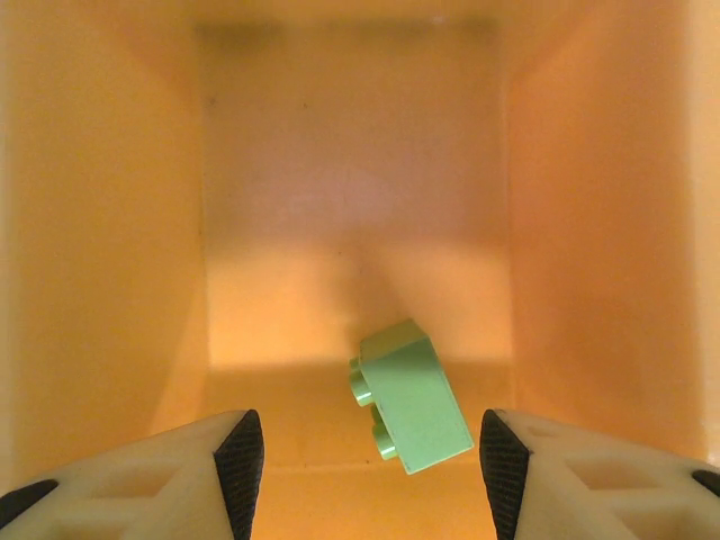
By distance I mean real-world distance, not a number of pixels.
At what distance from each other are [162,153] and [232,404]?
8.6 cm

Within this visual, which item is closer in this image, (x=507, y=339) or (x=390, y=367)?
(x=390, y=367)

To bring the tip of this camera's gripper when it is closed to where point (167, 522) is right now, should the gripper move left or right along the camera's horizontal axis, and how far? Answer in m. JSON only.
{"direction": "left", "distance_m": 0.026}

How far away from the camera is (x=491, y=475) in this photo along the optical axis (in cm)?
8.8

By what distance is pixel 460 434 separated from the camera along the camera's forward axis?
120 millimetres

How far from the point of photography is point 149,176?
0.114 metres

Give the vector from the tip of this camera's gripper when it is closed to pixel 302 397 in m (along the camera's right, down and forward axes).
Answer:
(-0.023, 0.010, 0.060)

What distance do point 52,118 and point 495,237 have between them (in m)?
0.126

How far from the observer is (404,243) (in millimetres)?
150

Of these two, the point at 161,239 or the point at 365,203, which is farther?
the point at 365,203

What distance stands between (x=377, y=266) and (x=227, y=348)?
0.059 meters

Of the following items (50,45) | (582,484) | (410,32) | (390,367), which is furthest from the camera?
(410,32)

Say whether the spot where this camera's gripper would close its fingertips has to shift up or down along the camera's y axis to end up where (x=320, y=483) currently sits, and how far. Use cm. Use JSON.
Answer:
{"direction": "down", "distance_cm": 3.8}

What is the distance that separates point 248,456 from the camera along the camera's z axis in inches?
3.32

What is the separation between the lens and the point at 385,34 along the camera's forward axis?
0.456ft

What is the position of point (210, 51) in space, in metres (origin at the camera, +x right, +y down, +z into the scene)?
(-0.049, -0.070, 0.139)

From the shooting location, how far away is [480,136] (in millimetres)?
145

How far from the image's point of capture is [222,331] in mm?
150

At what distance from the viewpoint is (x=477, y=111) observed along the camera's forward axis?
14.3 cm

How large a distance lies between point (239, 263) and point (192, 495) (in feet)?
0.312

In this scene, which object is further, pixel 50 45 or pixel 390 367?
pixel 390 367

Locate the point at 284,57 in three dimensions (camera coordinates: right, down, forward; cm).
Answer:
(-2.5, -6.8, 13.9)

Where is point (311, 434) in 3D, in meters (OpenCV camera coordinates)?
(-0.018, 0.058, 0.153)

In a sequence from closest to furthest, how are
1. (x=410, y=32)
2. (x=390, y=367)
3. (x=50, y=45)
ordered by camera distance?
(x=50, y=45)
(x=390, y=367)
(x=410, y=32)

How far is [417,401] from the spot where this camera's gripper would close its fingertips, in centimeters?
2.9

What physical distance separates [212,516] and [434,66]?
5.30 inches

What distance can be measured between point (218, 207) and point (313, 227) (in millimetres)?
32
